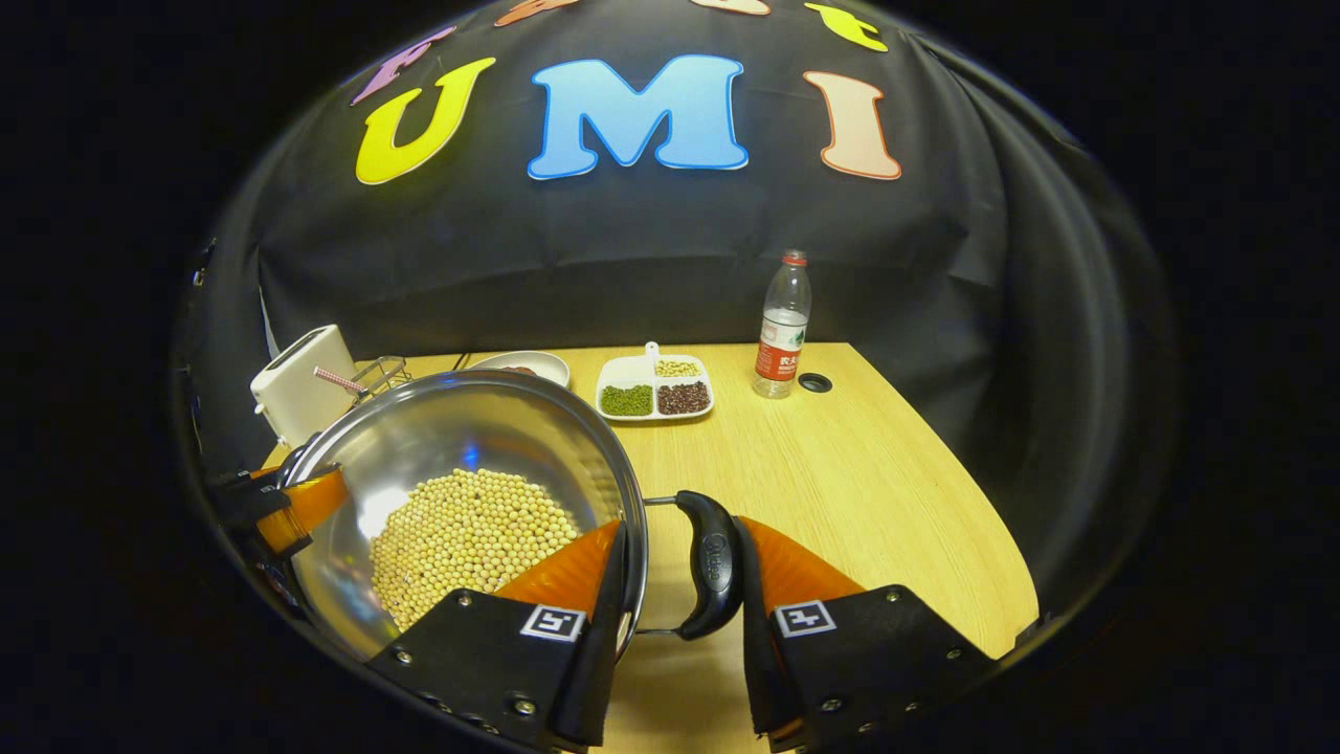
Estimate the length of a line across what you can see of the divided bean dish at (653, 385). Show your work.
Real size ≈ 16.3 cm
Edge pixels: (597, 381), (710, 381)
Apparent size = 710 − 597 = 113 px
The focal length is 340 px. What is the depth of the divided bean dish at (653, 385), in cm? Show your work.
Distance from the camera = focal length × real size / apparent size = 340 × 16.3 / 113 = 49.0 cm
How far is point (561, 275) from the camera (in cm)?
51.1
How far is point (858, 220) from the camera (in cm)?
45.8
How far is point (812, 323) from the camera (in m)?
0.581
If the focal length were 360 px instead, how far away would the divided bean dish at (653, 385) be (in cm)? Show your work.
Distance from the camera = focal length × real size / apparent size = 360 × 16.3 / 113 = 51.9 cm
